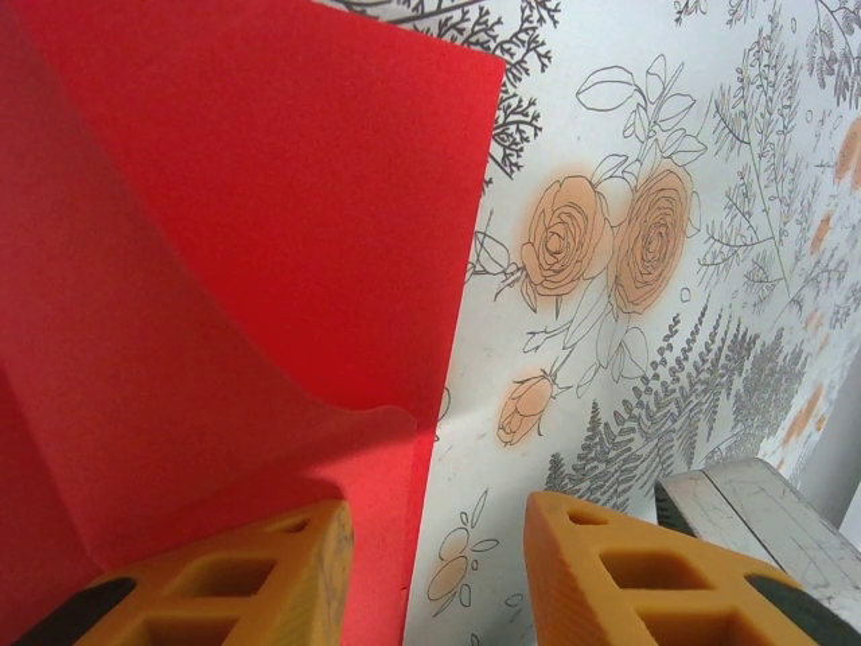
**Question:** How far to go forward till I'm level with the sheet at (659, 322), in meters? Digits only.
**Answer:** 0.075

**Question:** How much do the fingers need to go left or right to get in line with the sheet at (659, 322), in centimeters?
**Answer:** right 6.8

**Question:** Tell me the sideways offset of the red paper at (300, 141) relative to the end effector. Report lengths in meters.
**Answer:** left 0.017

